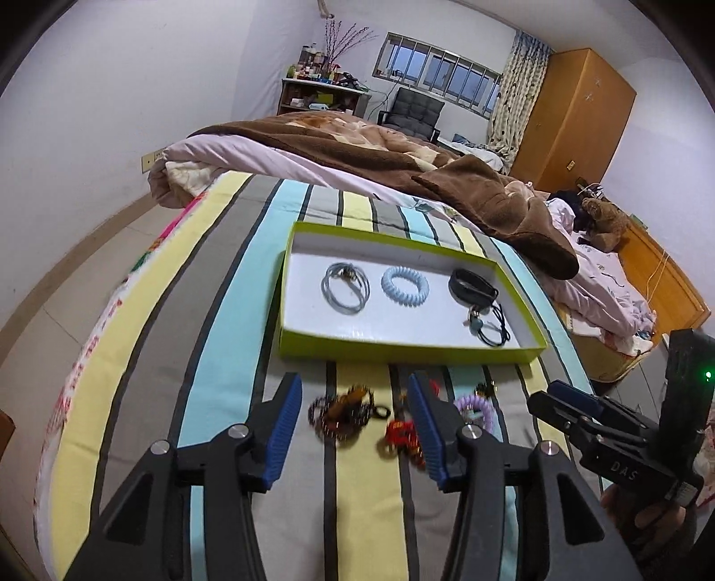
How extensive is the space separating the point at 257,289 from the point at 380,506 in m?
0.201

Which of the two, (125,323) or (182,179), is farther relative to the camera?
(182,179)

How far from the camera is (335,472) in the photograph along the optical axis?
0.152 m

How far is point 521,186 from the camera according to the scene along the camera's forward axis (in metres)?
0.895

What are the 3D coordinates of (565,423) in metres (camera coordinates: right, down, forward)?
(0.140, 0.076, 0.128)

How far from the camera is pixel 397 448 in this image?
173mm

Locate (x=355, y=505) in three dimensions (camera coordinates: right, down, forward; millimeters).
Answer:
(1, 122, 138)

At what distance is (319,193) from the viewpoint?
405 mm

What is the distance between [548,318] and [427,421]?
1.242ft

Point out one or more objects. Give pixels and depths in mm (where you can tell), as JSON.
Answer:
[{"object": "wooden wardrobe", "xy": [577, 116]}, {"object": "silver bangle", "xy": [345, 283]}, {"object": "teal bead", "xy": [476, 324], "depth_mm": 273}, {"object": "black wristband", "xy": [473, 284]}, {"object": "purple coil band", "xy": [475, 405]}, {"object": "desk", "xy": [322, 96], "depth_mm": 1949}]

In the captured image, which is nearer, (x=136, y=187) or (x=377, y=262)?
(x=377, y=262)

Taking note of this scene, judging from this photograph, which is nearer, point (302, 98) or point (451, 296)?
point (451, 296)

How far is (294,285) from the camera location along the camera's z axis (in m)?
0.255

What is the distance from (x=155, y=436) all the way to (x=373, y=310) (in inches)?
8.27

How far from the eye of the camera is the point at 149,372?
0.153 m

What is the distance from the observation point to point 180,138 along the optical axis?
1.063m

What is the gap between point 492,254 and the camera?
1.454 feet

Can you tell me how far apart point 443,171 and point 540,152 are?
1627mm
